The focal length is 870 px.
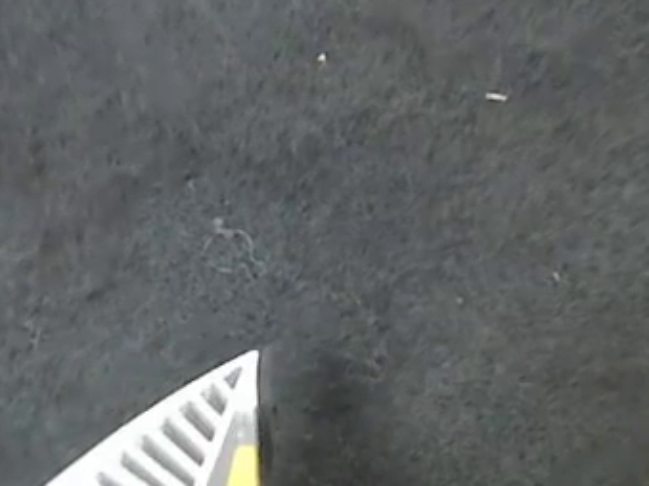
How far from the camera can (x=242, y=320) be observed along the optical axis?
5.30 inches

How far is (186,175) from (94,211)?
0.050 ft

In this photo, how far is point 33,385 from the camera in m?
0.134

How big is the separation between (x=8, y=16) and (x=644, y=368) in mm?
112

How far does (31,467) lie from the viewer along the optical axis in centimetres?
13.4

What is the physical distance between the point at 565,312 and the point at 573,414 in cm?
1.6

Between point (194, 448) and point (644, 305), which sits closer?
point (194, 448)

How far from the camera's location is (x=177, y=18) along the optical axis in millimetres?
136

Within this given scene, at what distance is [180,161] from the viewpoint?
135mm

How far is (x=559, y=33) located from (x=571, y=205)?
0.027m

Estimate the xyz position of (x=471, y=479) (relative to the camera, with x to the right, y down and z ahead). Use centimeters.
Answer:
(2.3, 3.6, 13.4)

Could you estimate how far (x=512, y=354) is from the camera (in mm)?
134

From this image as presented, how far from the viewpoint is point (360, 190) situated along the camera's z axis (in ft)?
0.444

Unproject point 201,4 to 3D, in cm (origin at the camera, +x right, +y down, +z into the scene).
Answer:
(-1.9, -3.7, 13.6)

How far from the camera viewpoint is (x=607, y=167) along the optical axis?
135mm

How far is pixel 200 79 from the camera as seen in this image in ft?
0.446

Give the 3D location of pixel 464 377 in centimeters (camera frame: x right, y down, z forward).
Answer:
(2.2, 2.1, 13.4)

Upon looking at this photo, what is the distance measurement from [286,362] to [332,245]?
0.019 m

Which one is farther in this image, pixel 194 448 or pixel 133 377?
pixel 133 377

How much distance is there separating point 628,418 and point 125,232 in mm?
82

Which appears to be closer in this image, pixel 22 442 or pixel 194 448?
pixel 194 448
